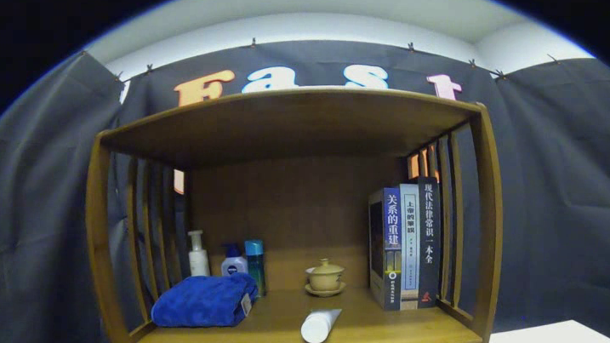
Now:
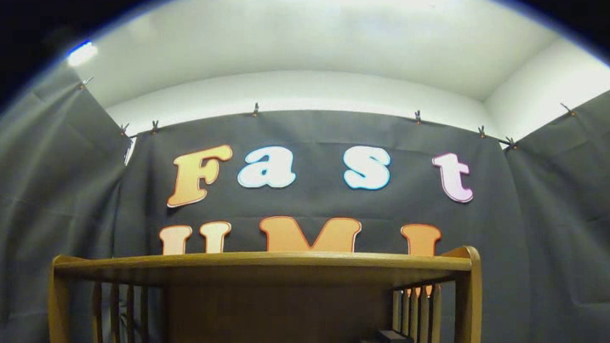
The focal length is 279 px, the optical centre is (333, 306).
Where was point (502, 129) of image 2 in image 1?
[492, 65]
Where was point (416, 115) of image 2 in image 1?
[409, 45]
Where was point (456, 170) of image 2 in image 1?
[449, 87]
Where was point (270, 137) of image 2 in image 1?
[271, 60]
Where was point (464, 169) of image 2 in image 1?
[456, 87]
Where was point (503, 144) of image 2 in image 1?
[493, 74]
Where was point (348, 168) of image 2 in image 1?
[348, 80]
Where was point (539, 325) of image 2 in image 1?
[536, 225]
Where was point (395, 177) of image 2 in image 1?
[392, 88]
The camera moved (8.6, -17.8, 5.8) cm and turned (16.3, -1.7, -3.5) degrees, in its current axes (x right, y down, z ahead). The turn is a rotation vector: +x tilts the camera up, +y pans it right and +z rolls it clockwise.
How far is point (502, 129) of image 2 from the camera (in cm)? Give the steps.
In image 1: (492, 65)
Lens distortion: too large to triangulate
Depth ≈ 104.1 cm
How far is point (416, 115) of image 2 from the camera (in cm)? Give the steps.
In image 1: (409, 45)
Lens distortion: too large to triangulate
Depth ≈ 98.9 cm
